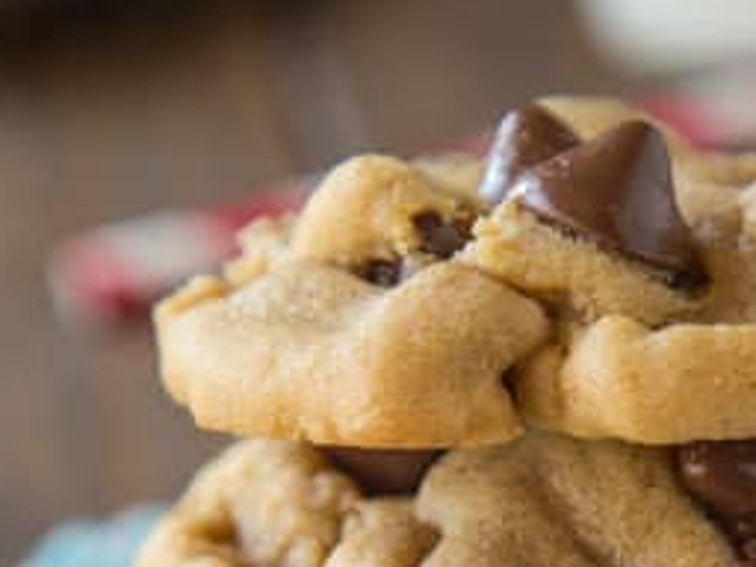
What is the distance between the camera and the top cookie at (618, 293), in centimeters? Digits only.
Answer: 39.8
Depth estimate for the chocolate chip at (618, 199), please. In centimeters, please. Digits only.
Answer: 39.9
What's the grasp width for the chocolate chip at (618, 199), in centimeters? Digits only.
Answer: 1.3
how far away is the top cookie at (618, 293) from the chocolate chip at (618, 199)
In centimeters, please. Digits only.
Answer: 0.7
